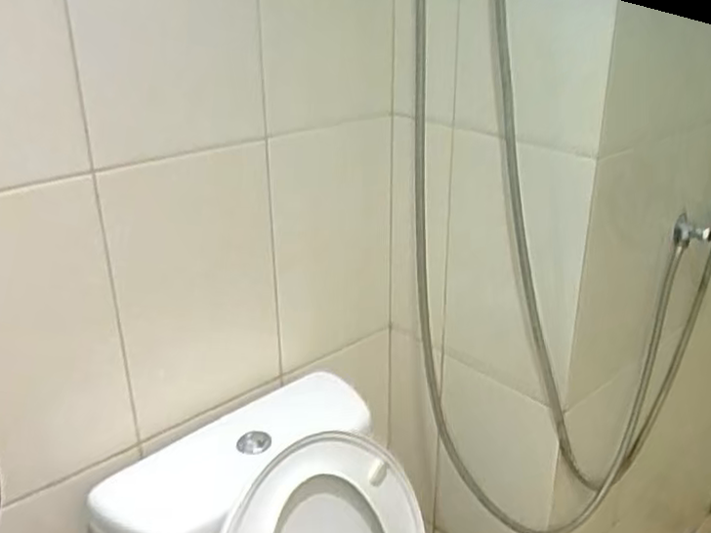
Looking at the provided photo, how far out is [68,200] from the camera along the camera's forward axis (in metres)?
0.83

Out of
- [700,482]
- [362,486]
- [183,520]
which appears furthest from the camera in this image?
[700,482]

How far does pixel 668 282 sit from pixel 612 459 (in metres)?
0.32

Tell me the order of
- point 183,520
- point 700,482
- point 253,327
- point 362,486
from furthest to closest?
point 700,482 > point 253,327 > point 362,486 > point 183,520

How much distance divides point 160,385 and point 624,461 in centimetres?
81.4

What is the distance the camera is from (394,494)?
101.2cm

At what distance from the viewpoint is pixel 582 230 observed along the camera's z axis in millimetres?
978

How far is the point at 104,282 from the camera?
0.94 meters

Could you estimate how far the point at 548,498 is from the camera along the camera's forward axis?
114.6 cm

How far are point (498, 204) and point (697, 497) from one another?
1159 millimetres

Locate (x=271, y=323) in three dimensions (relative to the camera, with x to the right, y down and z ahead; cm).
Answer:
(-14.0, 9.6, 121.0)

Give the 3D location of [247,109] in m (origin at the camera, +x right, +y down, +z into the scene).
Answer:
(-0.123, -0.180, 0.826)

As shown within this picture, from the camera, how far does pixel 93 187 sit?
869 mm

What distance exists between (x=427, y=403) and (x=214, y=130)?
65.2cm

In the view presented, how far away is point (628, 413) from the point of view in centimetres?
119.9

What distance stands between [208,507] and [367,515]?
0.22 meters

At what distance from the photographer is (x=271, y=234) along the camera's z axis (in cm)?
121.3

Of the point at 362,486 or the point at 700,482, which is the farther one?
the point at 700,482

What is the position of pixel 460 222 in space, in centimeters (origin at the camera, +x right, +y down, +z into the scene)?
(15.9, -6.7, 107.4)

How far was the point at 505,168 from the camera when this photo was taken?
3.237ft

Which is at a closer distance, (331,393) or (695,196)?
(331,393)

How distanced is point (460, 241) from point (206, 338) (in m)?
0.45

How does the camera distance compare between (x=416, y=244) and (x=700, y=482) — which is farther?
(x=700, y=482)
